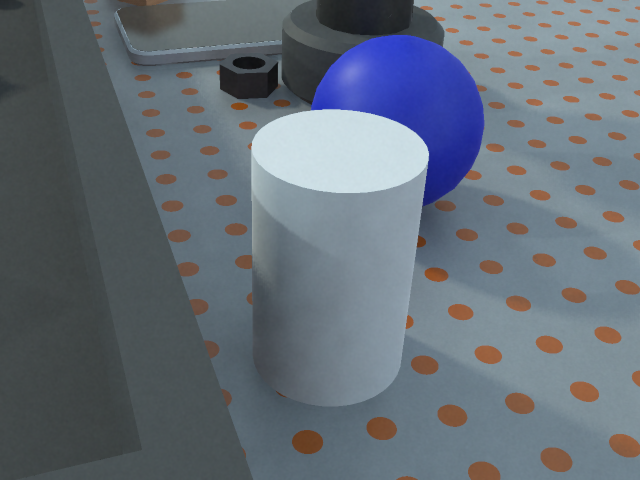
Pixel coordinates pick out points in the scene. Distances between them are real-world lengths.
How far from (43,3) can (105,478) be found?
210mm

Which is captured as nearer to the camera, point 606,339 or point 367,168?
point 367,168

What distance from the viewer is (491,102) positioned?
406mm

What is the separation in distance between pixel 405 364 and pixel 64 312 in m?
0.108

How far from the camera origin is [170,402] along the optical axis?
0.124 metres

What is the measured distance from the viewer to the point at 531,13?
1.725 feet

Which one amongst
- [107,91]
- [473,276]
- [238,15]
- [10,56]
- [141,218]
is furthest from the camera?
[238,15]

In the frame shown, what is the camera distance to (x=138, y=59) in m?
0.422

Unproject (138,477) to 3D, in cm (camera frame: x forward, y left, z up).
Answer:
(11.2, 2.5, -3.3)

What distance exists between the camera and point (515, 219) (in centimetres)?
31.4

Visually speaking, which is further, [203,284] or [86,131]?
[203,284]

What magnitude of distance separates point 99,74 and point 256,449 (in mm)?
113

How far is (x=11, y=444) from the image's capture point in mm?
207

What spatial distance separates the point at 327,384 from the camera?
22.3 cm

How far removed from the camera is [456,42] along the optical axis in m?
0.475

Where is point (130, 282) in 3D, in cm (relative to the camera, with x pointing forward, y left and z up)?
(14.9, 3.5, -0.8)

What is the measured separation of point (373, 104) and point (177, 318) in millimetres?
152
